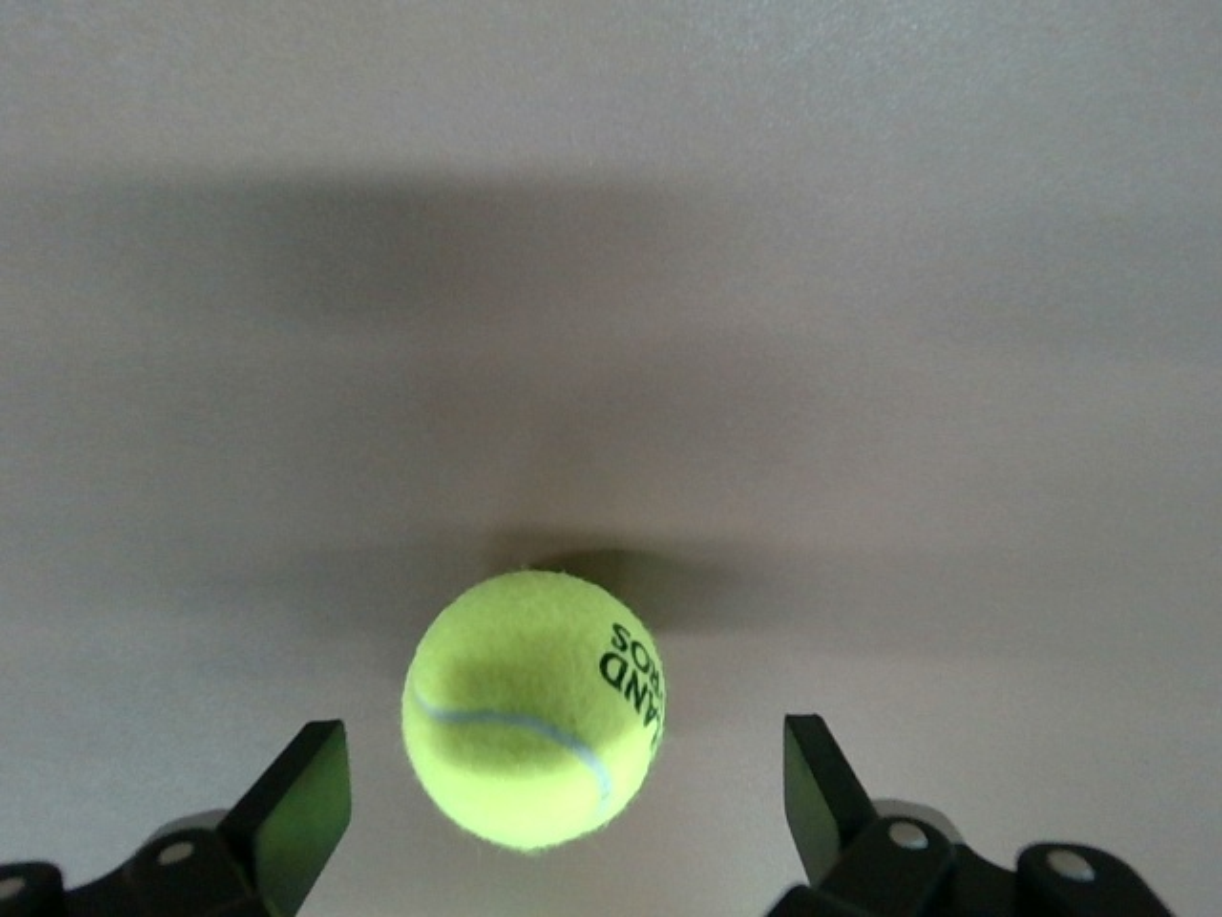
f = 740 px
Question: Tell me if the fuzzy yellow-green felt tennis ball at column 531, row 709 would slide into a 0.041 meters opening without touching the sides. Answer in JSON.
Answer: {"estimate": false}

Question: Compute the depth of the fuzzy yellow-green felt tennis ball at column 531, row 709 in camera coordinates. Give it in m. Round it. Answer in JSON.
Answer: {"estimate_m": 0.16}

